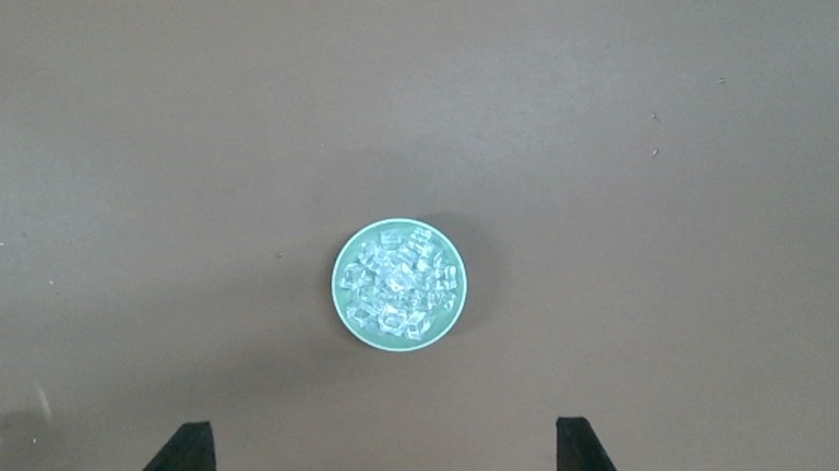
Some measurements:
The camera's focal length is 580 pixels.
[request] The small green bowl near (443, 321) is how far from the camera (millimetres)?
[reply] 588 millimetres
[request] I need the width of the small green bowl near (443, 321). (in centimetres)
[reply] 13.4 centimetres
